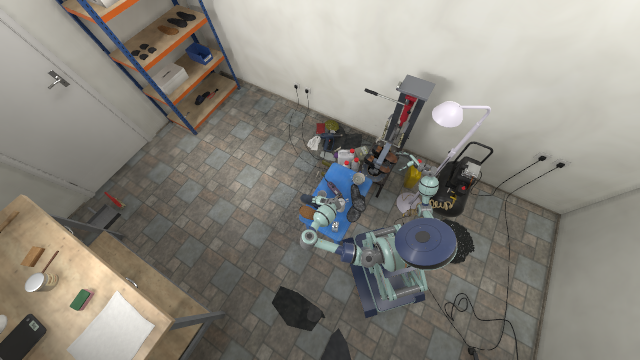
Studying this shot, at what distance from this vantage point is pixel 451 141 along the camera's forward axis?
2.246m

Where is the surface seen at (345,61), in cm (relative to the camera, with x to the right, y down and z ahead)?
(23.1, -107.2, 213.0)

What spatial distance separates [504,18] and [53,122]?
137.51 inches

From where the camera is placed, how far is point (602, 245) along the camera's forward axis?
1.748 meters

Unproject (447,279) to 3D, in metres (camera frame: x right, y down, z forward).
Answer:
(1.134, 0.885, 2.094)

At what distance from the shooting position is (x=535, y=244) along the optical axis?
2.186 m

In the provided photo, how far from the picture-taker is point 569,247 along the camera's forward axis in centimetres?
200.8

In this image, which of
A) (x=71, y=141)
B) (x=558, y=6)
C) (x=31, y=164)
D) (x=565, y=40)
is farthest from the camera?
(x=71, y=141)

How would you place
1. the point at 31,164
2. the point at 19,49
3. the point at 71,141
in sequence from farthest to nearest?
the point at 71,141, the point at 31,164, the point at 19,49

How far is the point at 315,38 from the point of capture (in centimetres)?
209.6

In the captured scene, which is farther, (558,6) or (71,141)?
(71,141)

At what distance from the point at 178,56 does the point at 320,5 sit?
1916 mm

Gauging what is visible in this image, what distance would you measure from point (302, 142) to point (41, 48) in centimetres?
224.8

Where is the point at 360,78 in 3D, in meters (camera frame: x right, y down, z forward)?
(0.378, -0.948, 2.198)

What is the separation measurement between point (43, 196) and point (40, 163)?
35.0 centimetres

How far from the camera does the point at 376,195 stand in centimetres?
241.7

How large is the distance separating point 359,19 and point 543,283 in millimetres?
2683

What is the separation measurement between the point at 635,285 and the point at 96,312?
10.360 feet

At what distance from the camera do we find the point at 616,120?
144.4 cm

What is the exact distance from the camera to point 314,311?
2.030m

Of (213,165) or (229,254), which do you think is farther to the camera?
(213,165)

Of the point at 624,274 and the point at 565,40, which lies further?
the point at 624,274

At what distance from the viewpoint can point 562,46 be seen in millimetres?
1299
